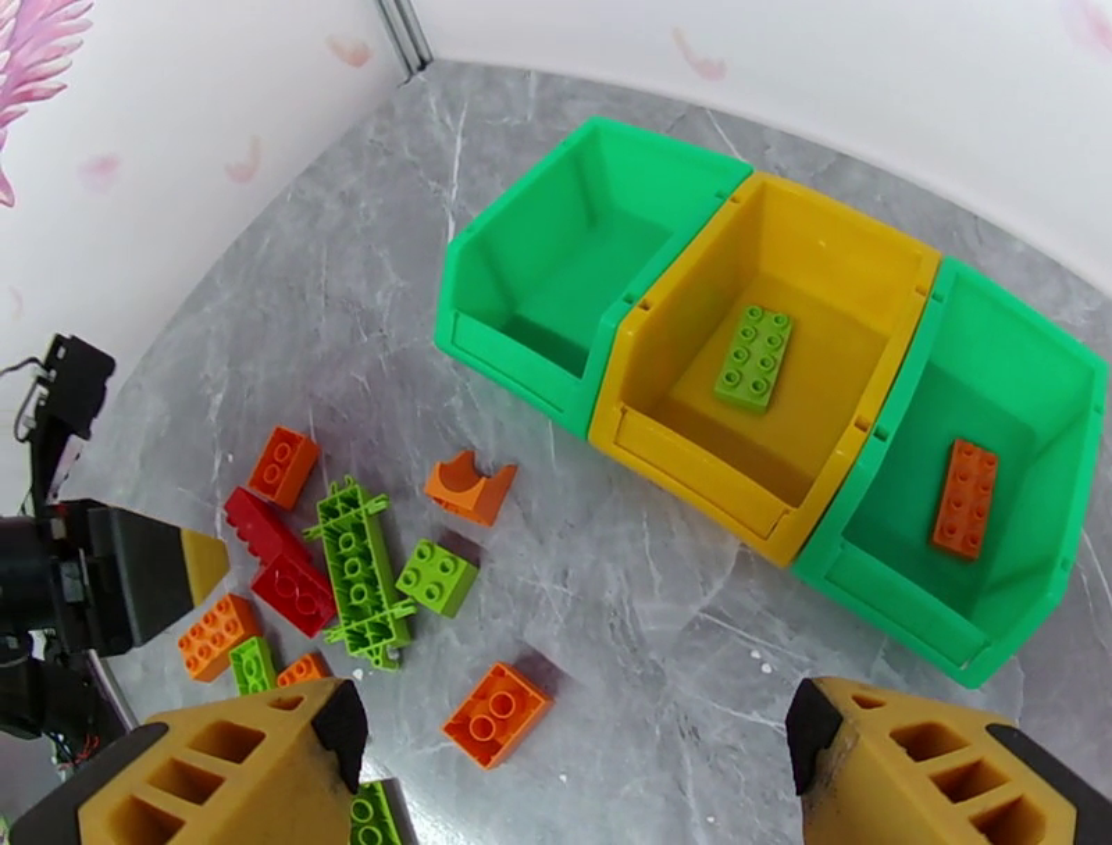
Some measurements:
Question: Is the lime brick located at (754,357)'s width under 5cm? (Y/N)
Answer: Y

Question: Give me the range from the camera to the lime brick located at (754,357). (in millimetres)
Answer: I'd estimate 320mm.

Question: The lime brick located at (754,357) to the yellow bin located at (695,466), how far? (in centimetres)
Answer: Looks like 9.0cm.

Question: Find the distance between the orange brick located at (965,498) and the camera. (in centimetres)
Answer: Close to 25.8cm.

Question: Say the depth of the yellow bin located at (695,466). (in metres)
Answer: I'd say 0.269m.

